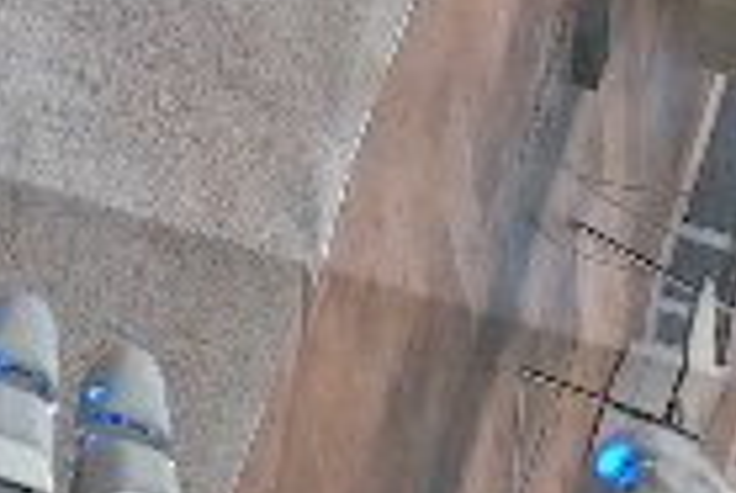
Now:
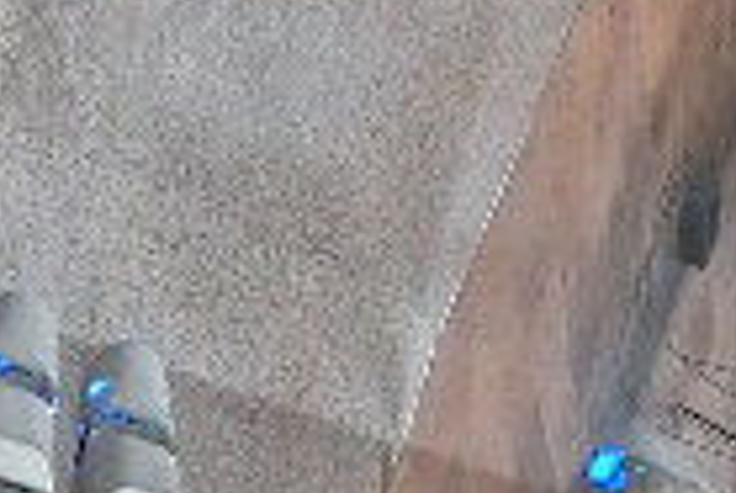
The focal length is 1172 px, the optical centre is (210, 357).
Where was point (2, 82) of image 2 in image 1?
out of view
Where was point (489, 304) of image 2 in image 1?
[396, 133]
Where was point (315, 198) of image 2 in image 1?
[228, 37]
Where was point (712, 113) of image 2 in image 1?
out of view
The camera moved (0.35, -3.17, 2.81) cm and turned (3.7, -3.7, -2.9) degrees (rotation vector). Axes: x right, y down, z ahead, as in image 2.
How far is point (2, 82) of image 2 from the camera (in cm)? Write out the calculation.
In image 1: out of view, so can't triangulate
Estimated depth ≈ 44.8 cm
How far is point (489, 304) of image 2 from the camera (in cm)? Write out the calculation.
In image 1: (396, 133)
Lens distortion: small, but non-square pixels can throw off triangulation
Estimated depth ≈ 47.5 cm
